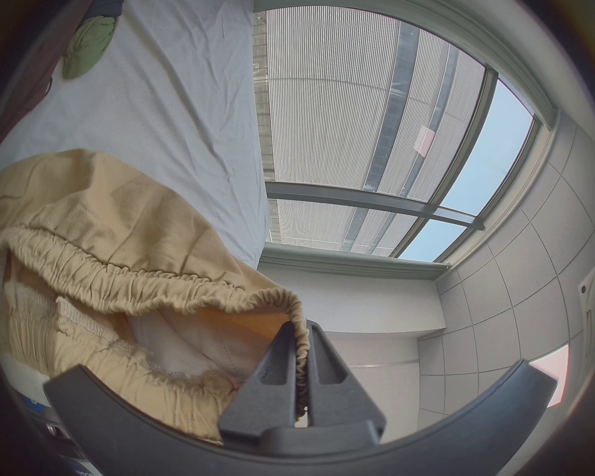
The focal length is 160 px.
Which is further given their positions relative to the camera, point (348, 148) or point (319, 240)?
point (319, 240)

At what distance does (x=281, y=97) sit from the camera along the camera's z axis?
87.6 centimetres

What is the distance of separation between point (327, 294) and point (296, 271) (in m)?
0.518

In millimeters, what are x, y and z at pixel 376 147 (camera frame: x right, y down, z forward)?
(615, -705, 1068)

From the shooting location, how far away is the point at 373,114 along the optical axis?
886 mm

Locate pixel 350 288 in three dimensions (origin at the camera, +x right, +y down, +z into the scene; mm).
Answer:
(719, 685, 2070)

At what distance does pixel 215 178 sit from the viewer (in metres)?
0.586

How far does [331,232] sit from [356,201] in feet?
1.633

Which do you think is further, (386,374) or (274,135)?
(386,374)

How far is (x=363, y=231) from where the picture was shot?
1688 mm

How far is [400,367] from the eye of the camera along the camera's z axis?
6.564ft

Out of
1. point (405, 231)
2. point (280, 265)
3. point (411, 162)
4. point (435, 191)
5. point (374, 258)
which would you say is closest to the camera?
point (411, 162)

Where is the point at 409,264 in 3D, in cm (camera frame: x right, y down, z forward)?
(148.7, 34.0, 185.1)

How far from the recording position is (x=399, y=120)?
87.1cm

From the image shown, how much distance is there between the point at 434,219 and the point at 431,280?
1449mm

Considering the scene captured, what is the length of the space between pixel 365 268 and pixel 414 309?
1.009 m

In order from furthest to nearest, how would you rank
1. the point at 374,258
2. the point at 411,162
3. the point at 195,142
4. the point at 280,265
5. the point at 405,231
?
the point at 280,265 > the point at 374,258 > the point at 405,231 > the point at 411,162 > the point at 195,142

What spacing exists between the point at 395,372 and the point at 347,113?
3.555 m

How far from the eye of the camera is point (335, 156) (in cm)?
119.6

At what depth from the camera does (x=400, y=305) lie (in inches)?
75.42

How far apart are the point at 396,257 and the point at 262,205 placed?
1.874 m

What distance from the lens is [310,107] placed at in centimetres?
91.6
